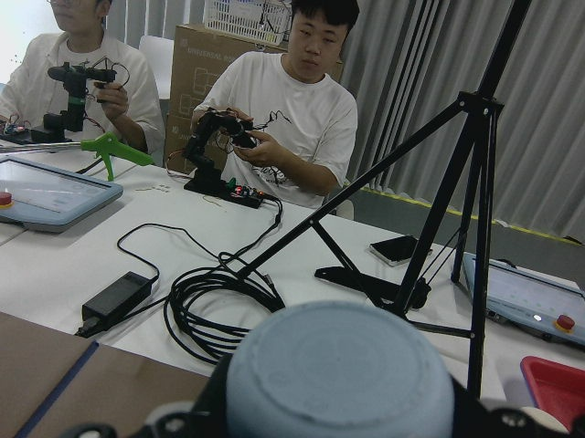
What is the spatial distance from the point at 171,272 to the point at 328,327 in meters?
0.690

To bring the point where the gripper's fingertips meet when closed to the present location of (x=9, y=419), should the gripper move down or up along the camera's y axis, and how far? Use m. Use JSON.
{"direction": "down", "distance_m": 0.134}

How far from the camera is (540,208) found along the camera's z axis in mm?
3283

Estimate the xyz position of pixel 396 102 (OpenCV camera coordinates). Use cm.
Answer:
(74.9, -85.9, 313.3)

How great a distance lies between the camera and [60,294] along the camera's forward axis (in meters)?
0.666

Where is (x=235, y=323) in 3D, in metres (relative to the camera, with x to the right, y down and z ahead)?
(-0.096, 0.170, 0.692)

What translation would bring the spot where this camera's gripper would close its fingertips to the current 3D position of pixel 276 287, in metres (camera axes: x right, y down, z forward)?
(-0.046, 0.073, 0.644)

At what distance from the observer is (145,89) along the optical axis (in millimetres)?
1453

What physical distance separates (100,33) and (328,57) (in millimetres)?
768

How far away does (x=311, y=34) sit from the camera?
1.243m

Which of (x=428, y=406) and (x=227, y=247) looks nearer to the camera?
(x=428, y=406)

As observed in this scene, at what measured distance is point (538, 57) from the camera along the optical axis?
285.2 centimetres

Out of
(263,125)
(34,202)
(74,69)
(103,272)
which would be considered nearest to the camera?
(103,272)

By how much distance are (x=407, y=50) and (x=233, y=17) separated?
1.263 m

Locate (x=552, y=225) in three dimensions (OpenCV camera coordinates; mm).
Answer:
(2025, 54, 3328)

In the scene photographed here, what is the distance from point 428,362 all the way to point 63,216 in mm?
831

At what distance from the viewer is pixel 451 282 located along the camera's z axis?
0.951m

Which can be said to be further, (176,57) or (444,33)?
(444,33)

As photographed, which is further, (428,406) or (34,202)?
(34,202)

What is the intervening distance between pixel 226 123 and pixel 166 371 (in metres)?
0.825

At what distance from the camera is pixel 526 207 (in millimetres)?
3299

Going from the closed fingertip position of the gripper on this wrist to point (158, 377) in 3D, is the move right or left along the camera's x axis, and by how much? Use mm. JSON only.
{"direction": "left", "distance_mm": 165}

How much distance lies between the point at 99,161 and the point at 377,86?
97.13 inches

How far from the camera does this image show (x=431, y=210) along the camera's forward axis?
0.656m

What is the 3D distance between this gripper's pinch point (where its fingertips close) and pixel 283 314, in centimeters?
4.1

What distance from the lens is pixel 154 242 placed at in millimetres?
846

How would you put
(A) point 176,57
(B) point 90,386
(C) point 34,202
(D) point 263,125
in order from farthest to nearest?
1. (A) point 176,57
2. (D) point 263,125
3. (C) point 34,202
4. (B) point 90,386
